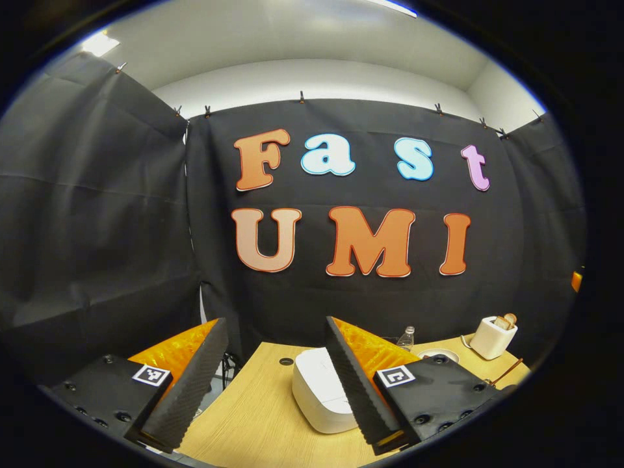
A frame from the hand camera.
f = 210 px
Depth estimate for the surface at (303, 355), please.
The surface at (303, 355) sits about 19.8 inches away.
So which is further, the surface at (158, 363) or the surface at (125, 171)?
The surface at (125, 171) is deeper.
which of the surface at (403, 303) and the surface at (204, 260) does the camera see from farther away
The surface at (204, 260).
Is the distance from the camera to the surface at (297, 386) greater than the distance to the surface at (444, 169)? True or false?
False
